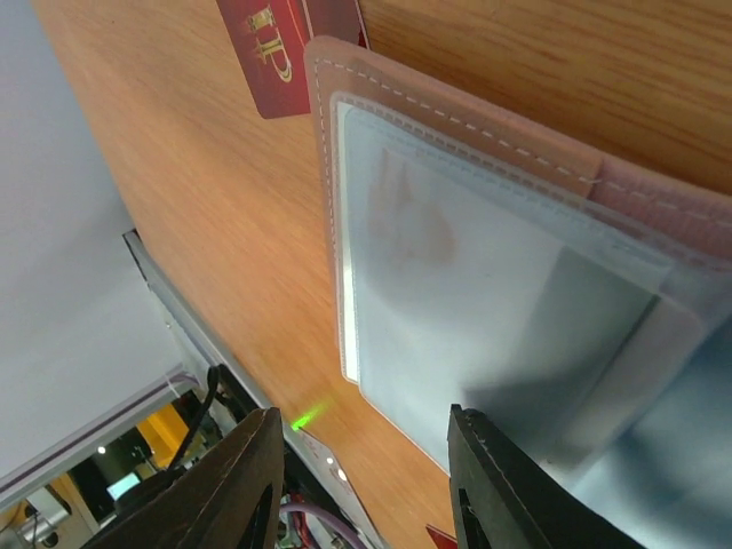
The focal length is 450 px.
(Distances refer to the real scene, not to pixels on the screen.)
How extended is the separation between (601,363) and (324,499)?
0.35m

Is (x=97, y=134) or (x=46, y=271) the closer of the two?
(x=97, y=134)

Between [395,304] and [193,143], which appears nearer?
[395,304]

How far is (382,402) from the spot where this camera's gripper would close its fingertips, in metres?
0.04

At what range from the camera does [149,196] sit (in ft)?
1.03

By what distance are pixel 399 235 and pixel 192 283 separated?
11.90 inches

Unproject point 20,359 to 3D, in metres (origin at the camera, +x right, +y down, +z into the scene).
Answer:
(-0.411, 0.106, 0.534)

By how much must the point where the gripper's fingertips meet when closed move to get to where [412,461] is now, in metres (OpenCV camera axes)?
(0.019, 0.042, 0.084)

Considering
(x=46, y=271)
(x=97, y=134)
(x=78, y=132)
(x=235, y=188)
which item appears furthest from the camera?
(x=46, y=271)

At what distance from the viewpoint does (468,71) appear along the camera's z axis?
0.07 meters

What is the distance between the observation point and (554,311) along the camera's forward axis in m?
0.07

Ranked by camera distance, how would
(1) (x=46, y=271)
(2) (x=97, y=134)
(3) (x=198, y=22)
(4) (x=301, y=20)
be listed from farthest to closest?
(1) (x=46, y=271) → (2) (x=97, y=134) → (3) (x=198, y=22) → (4) (x=301, y=20)

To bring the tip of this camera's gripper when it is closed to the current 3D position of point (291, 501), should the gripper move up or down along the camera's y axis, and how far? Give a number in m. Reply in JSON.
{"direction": "down", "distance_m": 0.165}

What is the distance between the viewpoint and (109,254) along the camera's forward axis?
531 mm

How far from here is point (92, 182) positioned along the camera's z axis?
464 millimetres

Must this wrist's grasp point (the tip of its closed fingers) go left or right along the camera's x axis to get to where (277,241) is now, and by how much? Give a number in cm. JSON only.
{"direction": "left", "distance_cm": 3.3}

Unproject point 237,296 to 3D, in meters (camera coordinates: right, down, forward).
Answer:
(-0.074, 0.015, 0.265)

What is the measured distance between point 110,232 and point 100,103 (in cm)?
26.8

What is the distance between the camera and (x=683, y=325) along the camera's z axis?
0.05 meters

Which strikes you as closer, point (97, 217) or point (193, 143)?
point (193, 143)

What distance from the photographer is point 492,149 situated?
0.06 metres

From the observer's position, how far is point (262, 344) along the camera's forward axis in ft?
0.91

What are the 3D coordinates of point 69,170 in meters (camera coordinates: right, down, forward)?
(-0.290, -0.099, 0.441)

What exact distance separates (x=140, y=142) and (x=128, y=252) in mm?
335

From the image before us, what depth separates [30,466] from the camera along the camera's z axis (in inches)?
25.36

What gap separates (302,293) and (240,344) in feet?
0.57
